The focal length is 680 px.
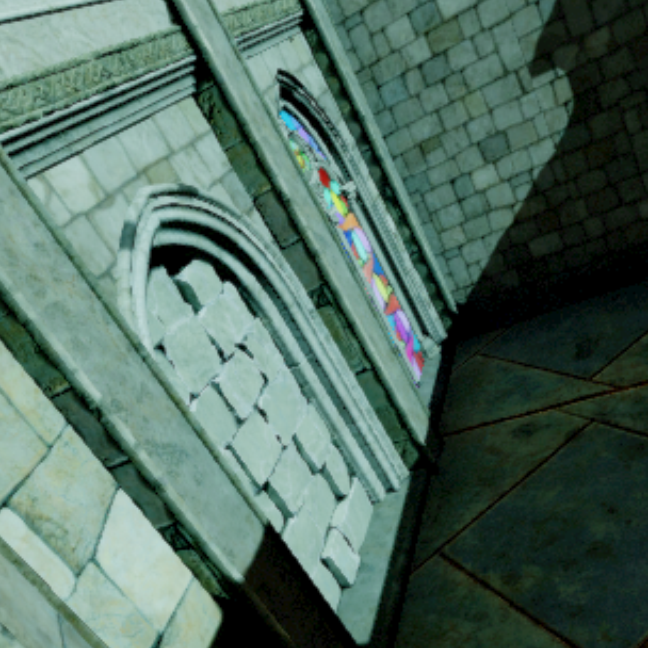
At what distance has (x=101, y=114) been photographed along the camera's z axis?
5.01 metres

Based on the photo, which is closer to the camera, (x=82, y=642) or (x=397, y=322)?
(x=82, y=642)

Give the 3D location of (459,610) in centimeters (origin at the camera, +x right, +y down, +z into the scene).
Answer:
(120, 254, 568)

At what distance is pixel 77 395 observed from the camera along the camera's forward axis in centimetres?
376

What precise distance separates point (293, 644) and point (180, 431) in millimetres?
1640

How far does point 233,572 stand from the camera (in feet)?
13.5

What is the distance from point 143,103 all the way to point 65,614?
3889 millimetres

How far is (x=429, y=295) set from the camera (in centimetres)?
1022

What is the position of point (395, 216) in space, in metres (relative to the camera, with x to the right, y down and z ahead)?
(1.01, -1.42, 9.81)

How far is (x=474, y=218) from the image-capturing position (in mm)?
9806

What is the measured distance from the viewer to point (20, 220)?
373 centimetres

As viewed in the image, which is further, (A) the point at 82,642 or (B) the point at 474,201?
(B) the point at 474,201

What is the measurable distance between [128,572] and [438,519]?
3.91 metres

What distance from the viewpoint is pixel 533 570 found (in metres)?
5.68

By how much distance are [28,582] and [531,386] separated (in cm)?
656

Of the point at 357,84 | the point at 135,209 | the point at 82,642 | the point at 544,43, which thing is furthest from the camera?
the point at 357,84

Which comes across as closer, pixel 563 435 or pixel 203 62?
pixel 203 62

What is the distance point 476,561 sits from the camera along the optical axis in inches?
240

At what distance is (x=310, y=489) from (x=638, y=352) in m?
4.13

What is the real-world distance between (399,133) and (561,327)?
3416mm

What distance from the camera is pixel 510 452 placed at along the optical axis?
7.31 metres

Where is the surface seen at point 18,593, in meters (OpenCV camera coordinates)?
(-1.29, 1.15, 2.78)

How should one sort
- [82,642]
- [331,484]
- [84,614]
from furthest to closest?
[331,484], [84,614], [82,642]
